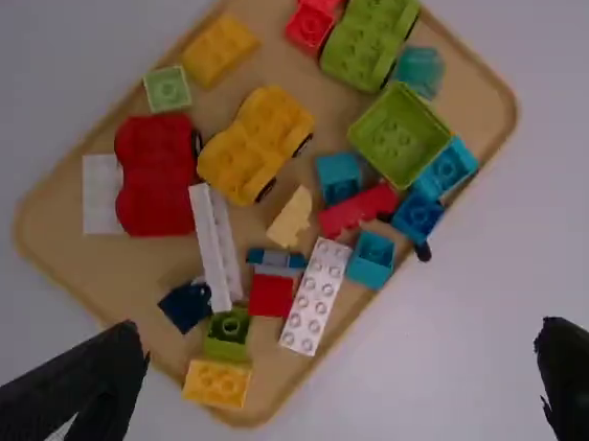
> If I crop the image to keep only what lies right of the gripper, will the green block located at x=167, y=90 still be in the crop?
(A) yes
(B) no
(B) no
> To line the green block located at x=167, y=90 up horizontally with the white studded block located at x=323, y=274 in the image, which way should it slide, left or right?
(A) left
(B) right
(B) right
